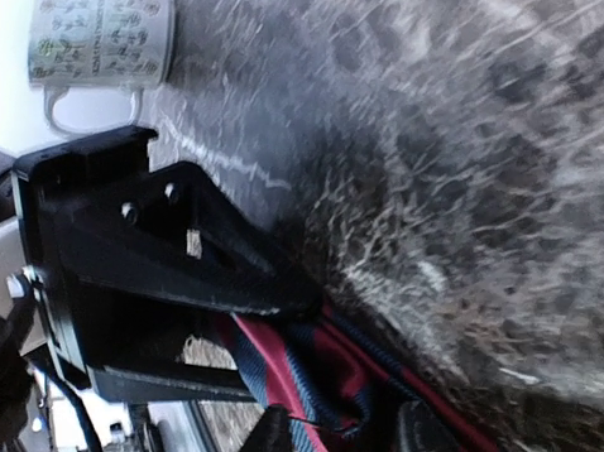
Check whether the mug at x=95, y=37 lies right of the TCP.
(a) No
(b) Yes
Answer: a
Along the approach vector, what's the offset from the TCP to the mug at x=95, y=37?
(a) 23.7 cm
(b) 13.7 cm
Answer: a
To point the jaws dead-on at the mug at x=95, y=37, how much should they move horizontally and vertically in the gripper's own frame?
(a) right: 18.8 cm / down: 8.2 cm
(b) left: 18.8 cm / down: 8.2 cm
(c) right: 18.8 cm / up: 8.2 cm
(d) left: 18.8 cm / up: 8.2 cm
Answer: d
